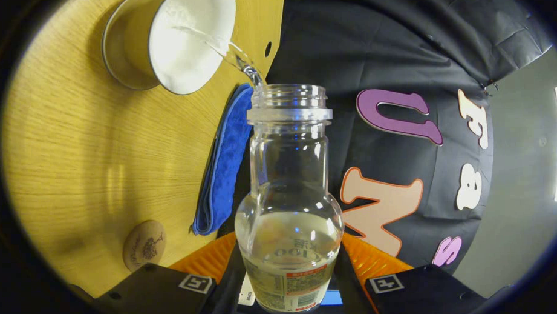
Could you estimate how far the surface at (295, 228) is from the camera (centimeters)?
Somewhere near 8.5 cm.
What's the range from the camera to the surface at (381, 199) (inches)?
About 21.9 in.
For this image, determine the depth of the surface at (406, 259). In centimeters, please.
51.6 cm.
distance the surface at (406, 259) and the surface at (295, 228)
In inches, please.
29.8 in
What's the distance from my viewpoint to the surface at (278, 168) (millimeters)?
88 mm.
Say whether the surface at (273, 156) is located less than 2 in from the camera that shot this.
No
